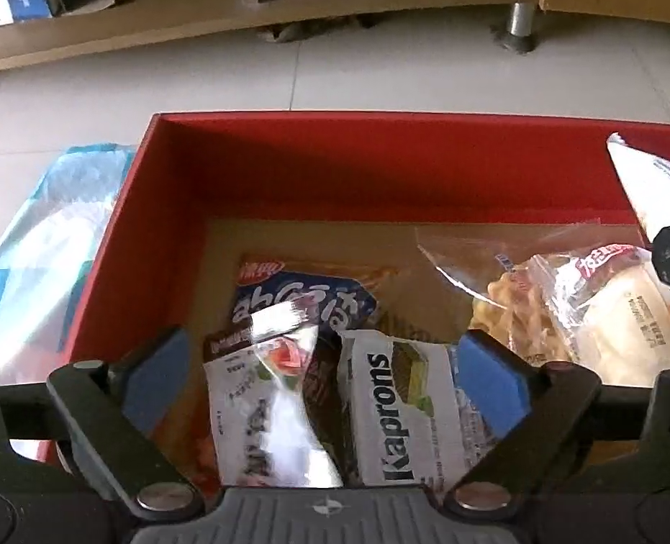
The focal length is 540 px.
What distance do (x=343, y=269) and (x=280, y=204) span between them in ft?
0.170

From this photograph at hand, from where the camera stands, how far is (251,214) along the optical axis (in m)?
0.288

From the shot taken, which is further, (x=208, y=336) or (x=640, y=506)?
(x=208, y=336)

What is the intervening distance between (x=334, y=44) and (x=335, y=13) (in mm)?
124

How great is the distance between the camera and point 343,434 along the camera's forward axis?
0.195 meters

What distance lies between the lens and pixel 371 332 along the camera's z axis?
21.7 centimetres

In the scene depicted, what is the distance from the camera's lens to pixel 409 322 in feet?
0.751

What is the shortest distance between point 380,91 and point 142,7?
38.5cm

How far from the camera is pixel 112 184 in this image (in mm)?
319

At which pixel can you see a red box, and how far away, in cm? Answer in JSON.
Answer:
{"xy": [401, 160], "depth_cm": 25.5}

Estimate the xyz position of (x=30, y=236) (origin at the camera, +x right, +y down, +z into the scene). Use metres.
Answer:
(-0.188, -0.018, 0.295)

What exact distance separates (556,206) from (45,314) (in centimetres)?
28.0

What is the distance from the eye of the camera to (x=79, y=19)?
706mm

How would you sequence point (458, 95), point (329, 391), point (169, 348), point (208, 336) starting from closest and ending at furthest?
1. point (169, 348)
2. point (329, 391)
3. point (208, 336)
4. point (458, 95)

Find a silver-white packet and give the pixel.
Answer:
[257,405]

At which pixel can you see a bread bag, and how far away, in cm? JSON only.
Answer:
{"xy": [617, 311], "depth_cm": 17.7}

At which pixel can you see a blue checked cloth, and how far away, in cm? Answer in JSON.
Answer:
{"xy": [41, 247], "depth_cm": 28.9}

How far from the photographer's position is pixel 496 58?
0.773 metres

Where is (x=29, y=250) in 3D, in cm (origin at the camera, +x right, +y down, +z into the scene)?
(-18.4, -0.9, 28.8)

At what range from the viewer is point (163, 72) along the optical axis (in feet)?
2.604

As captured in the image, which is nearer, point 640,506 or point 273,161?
point 640,506

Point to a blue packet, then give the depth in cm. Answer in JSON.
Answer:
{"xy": [300, 297], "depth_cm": 23.1}
